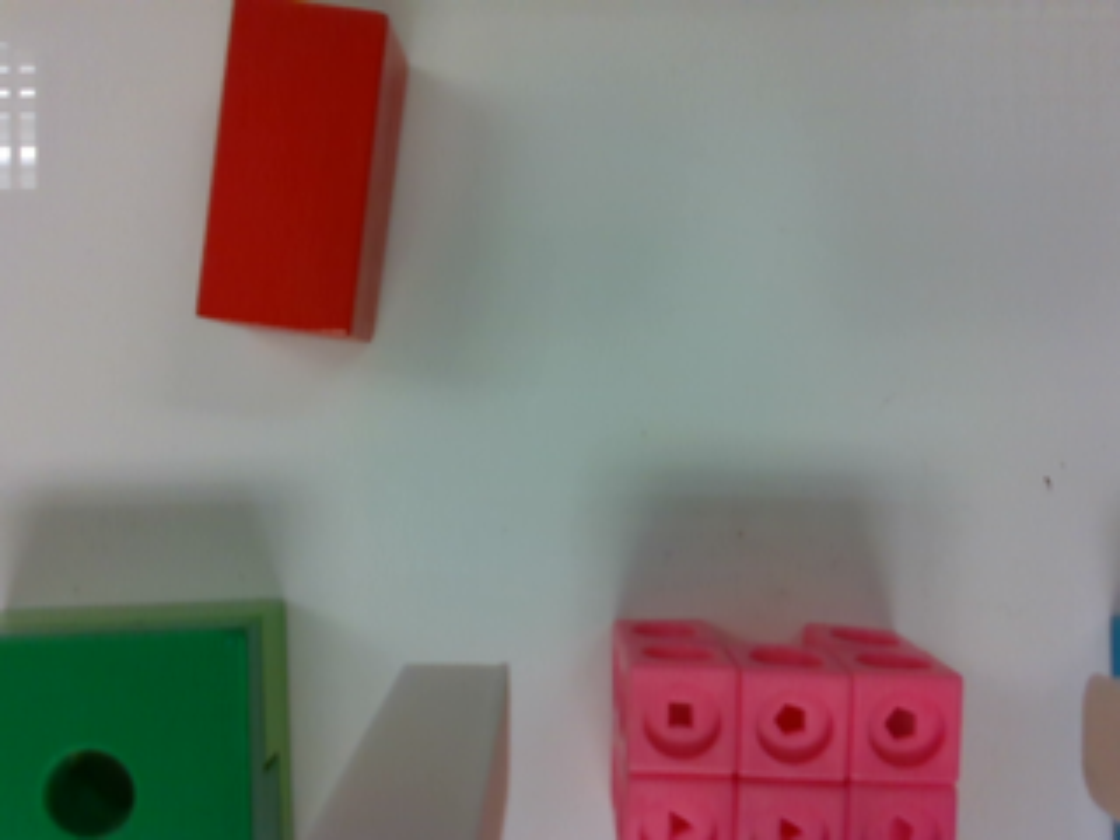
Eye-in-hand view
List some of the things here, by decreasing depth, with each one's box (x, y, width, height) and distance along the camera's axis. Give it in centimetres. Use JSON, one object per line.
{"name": "pink cube block", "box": [802, 623, 112, 28], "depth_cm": 21.9}
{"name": "green block", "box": [0, 602, 290, 238], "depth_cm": 20.0}
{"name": "red rectangular block", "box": [196, 0, 210, 340], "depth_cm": 19.9}
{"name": "pink cube block", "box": [805, 626, 157, 158], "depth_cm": 19.2}
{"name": "pink cube block", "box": [616, 623, 122, 154], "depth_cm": 19.2}
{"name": "pink cube block", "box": [735, 644, 115, 136], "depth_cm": 19.1}

